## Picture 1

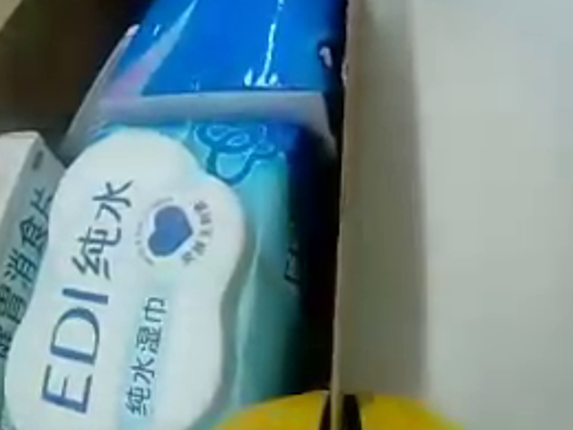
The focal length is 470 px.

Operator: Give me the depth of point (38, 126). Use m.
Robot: Approximately 0.195m.
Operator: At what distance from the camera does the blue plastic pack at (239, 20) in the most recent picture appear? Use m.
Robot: Approximately 0.180m.
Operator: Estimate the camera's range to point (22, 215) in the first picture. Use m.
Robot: Approximately 0.157m.
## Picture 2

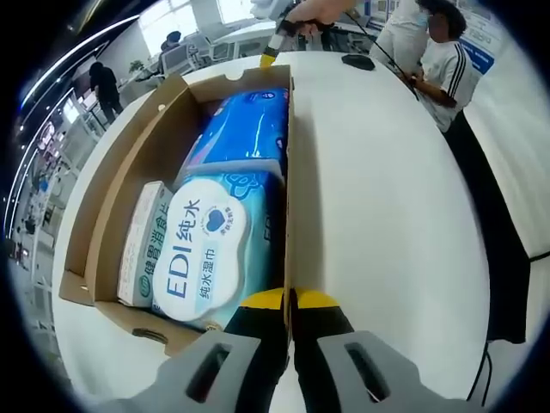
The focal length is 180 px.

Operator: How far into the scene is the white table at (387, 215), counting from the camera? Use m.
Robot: Approximately 0.175m.
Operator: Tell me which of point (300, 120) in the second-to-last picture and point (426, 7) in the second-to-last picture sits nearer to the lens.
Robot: Point (300, 120) in the second-to-last picture.
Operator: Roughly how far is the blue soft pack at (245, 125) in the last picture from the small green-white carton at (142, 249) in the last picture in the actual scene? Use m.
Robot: Approximately 0.152m.
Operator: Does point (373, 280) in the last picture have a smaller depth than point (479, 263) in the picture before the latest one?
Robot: Yep.
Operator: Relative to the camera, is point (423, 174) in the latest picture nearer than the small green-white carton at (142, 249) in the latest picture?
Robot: Nope.
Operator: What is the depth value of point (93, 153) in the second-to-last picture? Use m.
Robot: Approximately 0.155m.
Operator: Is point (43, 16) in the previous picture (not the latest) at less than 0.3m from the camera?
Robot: Yep.
